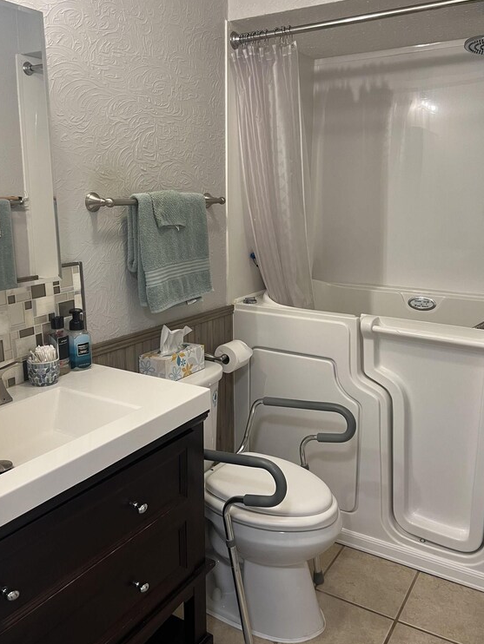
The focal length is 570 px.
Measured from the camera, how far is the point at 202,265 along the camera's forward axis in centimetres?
205

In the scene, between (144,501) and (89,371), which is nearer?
(144,501)

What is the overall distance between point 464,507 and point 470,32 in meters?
1.90

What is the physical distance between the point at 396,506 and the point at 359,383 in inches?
18.9

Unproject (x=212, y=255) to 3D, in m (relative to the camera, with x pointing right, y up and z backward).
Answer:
(-0.12, 0.26, -2.26)

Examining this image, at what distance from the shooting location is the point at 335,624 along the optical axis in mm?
1851

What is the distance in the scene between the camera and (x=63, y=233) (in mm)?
1641

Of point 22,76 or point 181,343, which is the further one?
point 181,343

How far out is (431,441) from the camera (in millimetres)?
2047

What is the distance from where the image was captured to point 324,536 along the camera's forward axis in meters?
1.67

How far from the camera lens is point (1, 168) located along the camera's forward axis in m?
1.40

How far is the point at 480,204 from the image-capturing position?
8.55 feet

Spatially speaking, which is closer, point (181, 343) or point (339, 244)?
point (181, 343)

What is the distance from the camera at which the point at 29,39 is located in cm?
144

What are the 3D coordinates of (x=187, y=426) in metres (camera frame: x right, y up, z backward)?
(-0.14, -0.26, -1.43)

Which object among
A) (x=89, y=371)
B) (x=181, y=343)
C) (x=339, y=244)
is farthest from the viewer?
(x=339, y=244)

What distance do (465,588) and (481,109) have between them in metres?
1.96

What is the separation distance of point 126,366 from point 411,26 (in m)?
1.75

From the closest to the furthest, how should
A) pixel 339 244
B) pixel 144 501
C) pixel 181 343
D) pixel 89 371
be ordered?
pixel 144 501 → pixel 89 371 → pixel 181 343 → pixel 339 244

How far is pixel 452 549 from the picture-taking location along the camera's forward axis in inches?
80.8

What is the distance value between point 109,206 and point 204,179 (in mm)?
580

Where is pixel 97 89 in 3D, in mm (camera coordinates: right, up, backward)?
(-426, 687, -1678)

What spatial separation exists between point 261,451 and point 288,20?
1727mm
